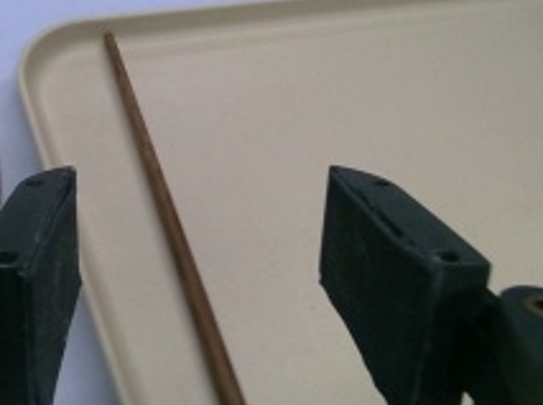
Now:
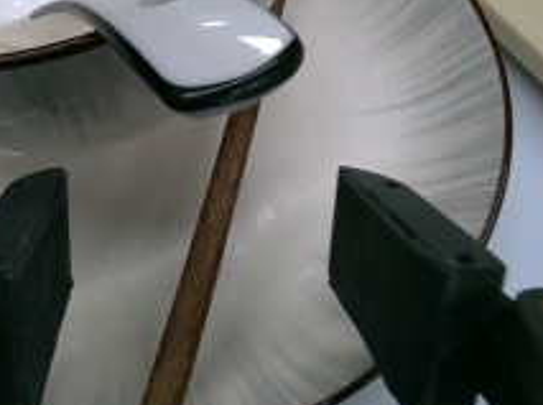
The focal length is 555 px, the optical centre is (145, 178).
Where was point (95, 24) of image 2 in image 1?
moved
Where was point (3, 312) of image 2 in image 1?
on the gripper
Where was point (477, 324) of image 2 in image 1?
on the gripper
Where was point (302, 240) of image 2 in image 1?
out of view
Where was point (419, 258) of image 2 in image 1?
on the gripper
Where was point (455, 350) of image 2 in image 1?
on the gripper
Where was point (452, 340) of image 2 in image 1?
on the gripper
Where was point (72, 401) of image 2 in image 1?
out of view
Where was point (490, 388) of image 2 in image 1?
on the gripper
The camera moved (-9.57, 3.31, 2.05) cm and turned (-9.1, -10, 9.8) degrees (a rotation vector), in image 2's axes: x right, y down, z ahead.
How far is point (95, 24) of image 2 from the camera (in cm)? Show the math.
Same point in image 1: it moved, so can't triangulate
Estimated depth ≈ 7.4 cm
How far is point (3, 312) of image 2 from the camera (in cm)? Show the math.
Same point in image 1: it moves with the camera, so can't triangulate
Estimated depth ≈ 6.7 cm
